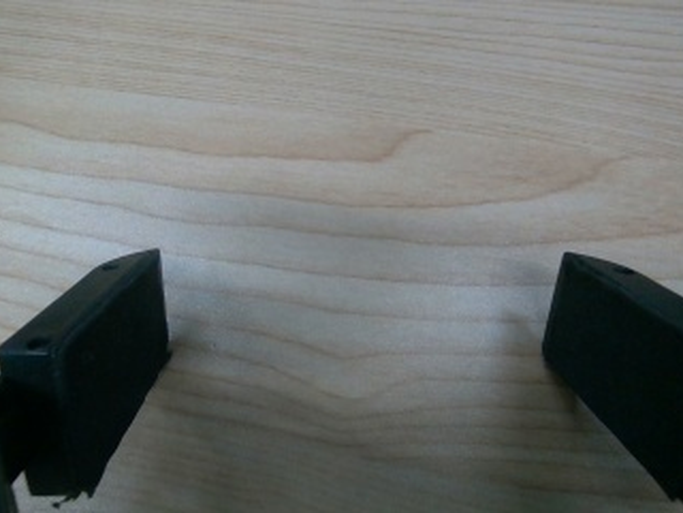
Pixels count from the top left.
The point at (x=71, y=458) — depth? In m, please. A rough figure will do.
~0.06 metres
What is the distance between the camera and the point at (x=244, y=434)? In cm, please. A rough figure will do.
~9 centimetres
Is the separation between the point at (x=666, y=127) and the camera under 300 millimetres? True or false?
true
